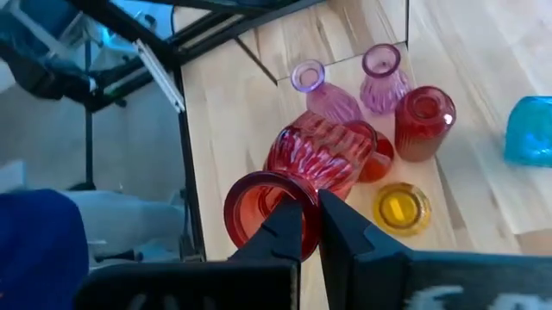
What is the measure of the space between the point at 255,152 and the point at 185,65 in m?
0.281

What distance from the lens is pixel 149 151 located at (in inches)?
67.72

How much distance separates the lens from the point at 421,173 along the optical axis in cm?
34.9

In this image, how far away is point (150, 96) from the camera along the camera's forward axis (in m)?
1.821

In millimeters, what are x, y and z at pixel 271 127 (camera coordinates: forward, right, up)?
(497, -18, 50)

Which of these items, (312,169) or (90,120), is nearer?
(312,169)

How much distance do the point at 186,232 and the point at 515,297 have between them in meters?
0.520

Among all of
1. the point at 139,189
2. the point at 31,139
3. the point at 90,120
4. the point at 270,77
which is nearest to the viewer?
the point at 270,77

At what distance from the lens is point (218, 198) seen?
51.1cm

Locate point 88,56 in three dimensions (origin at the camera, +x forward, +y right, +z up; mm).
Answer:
(2034, -1420, 729)

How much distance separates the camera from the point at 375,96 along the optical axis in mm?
330

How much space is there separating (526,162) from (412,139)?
127mm

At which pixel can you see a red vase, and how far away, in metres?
(315, 159), 0.121 metres

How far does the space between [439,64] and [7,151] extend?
3.292 m

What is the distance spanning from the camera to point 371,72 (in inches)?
11.20

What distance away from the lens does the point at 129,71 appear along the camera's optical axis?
0.668 m

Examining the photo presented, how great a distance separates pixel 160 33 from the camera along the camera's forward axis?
646mm

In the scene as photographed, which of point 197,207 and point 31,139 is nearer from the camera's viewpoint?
point 197,207
